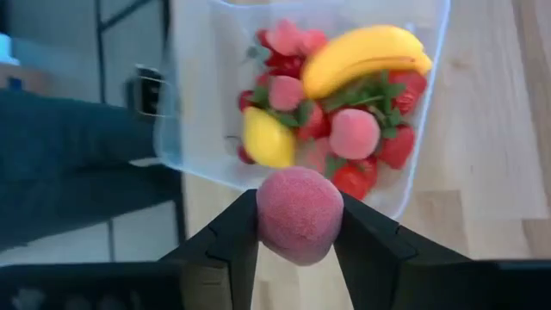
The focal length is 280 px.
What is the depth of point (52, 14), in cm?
239.0
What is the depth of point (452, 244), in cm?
19.5
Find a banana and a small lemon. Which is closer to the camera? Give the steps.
Banana: pixel (362, 56), depth ≈ 19.5 cm
Small lemon: pixel (266, 138), depth ≈ 22.5 cm
Comparison: 19.5 < 22.5
Answer: banana
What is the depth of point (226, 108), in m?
0.30
